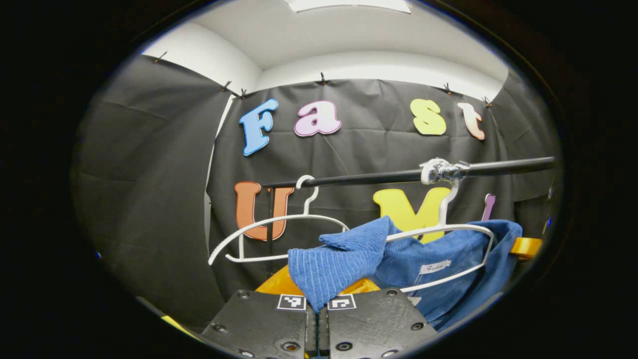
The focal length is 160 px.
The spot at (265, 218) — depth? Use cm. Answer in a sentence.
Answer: The spot at (265, 218) sits 60.9 centimetres from the camera.
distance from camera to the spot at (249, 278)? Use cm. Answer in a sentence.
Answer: Looking through the camera, the spot at (249, 278) is about 58.3 centimetres away.
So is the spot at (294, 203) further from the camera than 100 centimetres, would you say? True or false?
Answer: False
